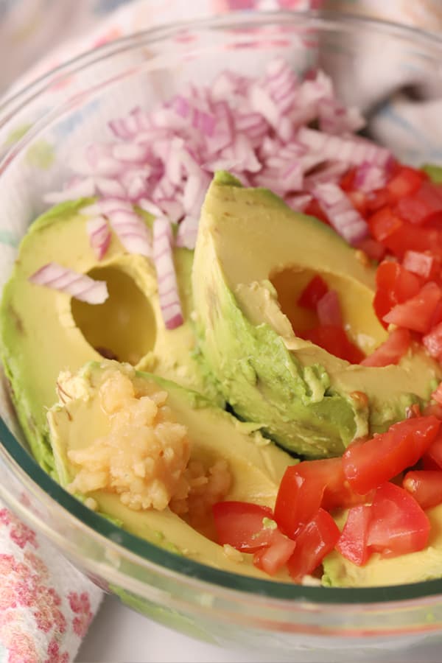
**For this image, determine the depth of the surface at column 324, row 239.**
37.7cm

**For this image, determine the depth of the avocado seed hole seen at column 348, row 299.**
37.6cm

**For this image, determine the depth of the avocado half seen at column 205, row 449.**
33.6cm

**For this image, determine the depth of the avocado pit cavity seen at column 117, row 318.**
38.7cm

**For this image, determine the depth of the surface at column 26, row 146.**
41.0cm

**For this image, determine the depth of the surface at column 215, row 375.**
35.5cm

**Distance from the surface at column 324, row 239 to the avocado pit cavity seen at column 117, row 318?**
7.1cm

